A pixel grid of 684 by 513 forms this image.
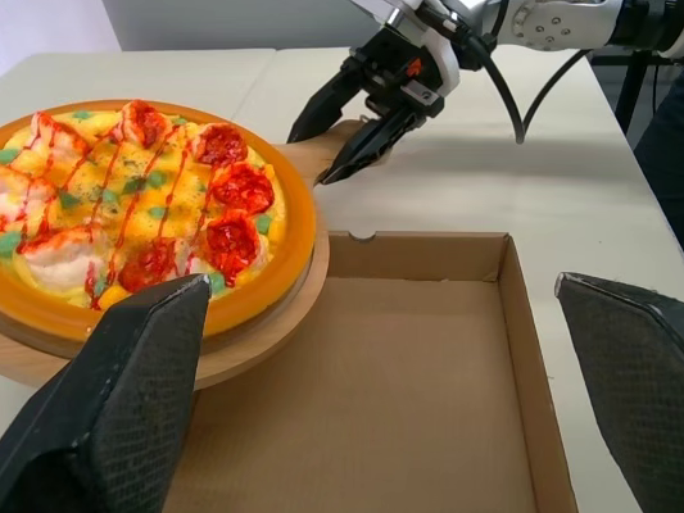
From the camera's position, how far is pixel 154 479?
0.072m

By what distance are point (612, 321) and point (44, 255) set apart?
0.204 m

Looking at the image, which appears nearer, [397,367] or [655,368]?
[655,368]

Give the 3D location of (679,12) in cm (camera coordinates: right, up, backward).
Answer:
(20.9, 15.1, -30.8)

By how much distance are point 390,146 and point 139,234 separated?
7.31 inches

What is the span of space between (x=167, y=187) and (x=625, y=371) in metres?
0.212

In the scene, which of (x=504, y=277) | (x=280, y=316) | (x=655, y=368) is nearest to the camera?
(x=655, y=368)

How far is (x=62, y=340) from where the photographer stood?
0.616 ft

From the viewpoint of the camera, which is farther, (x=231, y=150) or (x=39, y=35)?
(x=39, y=35)

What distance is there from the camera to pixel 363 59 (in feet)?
1.028

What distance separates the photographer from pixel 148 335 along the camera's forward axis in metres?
0.071

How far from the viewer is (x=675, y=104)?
674 mm

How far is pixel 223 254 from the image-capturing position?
8.89 inches

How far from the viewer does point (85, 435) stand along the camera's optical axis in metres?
0.056

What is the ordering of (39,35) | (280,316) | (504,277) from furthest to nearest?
1. (39,35)
2. (504,277)
3. (280,316)

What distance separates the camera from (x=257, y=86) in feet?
1.925

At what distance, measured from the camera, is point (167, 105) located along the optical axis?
0.281m

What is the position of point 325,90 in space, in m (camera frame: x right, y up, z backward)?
(-0.012, 0.110, -0.334)

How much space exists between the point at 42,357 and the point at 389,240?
0.667ft

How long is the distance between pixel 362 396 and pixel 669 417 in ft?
0.705

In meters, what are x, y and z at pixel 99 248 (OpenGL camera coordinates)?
(-0.103, 0.004, -0.213)

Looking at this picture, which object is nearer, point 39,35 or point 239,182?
point 239,182

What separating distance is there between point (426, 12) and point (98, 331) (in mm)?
253
